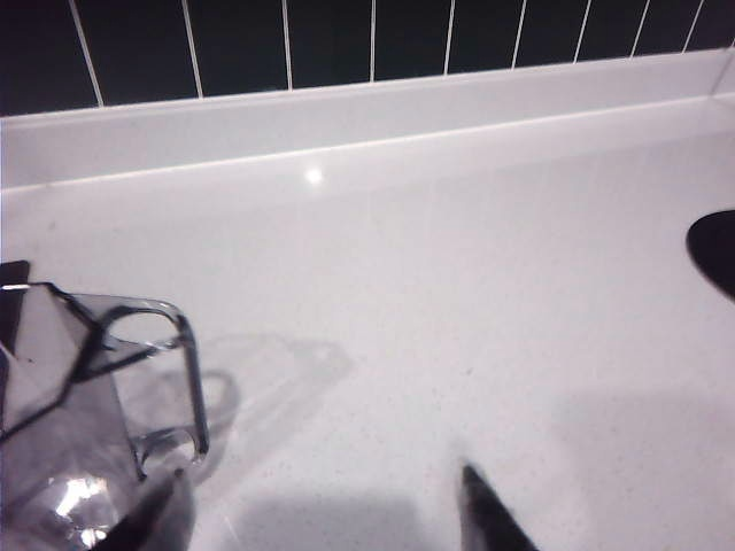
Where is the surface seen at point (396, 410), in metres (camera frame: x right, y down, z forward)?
(0.011, 0.069, 0.266)

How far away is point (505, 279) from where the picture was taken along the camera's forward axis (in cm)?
35.0

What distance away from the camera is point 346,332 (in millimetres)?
309

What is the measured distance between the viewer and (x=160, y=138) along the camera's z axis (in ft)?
1.44

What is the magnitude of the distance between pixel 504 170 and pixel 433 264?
16.2 cm

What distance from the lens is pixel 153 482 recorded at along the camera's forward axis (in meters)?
0.23

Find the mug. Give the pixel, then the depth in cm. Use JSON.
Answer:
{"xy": [99, 402], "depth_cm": 19.5}

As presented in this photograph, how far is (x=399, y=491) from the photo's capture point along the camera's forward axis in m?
0.23

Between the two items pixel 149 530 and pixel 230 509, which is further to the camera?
pixel 230 509

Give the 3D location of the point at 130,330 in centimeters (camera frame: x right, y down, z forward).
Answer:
(-14.3, 3.3, 30.7)

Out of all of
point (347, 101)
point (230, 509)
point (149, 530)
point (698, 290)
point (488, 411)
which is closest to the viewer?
point (149, 530)

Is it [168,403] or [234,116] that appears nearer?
[168,403]

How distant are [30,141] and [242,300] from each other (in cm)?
23.0

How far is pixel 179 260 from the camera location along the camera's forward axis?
1.183ft

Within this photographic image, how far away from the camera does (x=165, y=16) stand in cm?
39.6

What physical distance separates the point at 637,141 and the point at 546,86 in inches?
4.22

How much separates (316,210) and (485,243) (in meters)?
0.14

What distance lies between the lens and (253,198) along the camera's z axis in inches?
16.88
